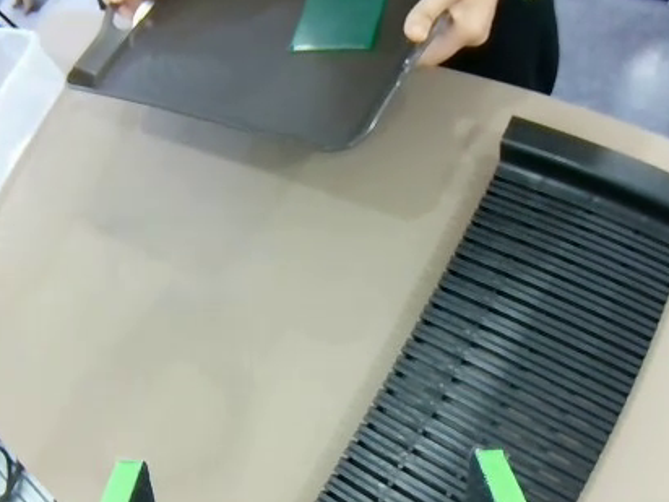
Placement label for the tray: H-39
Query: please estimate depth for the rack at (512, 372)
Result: 43.3 cm
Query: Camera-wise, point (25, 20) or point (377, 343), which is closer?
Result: point (377, 343)
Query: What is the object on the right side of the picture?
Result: A black slatted rack
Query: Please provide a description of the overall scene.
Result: A person holds a dark tray with a green rectangular item on it above a beige tabletop. A black slatted rack lies on the right side of the table, and part of a translucent container is visible at the left edge. Two bright green gripper tips appear at the bottom of the view.
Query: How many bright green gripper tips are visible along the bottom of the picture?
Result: Two
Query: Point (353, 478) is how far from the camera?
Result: 43.9 cm
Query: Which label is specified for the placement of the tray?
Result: The specified placement label is H-39.
